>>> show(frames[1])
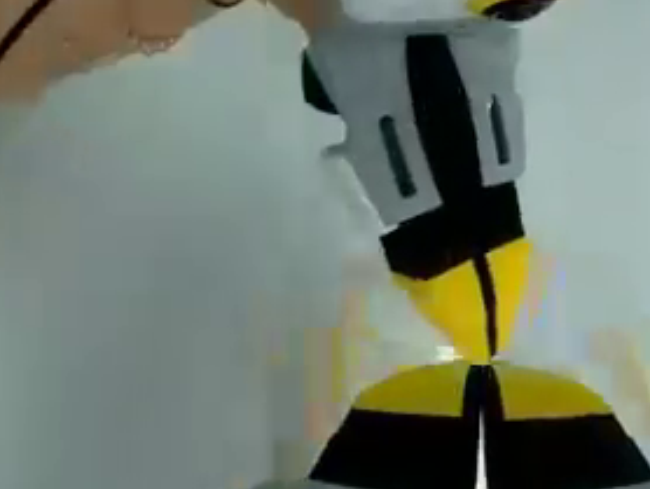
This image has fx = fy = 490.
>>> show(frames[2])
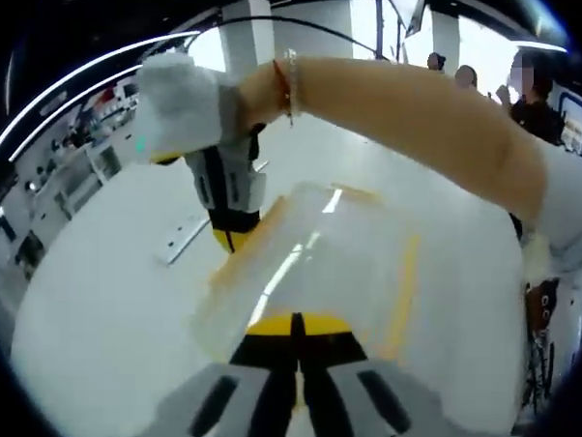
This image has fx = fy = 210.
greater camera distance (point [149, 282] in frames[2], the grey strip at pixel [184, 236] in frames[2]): the grey strip at pixel [184, 236] in frames[2]
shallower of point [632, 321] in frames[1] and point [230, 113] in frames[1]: point [632, 321] in frames[1]
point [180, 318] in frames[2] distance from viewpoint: 199 mm
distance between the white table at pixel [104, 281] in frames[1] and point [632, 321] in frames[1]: 347 mm
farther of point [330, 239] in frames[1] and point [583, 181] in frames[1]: point [583, 181] in frames[1]
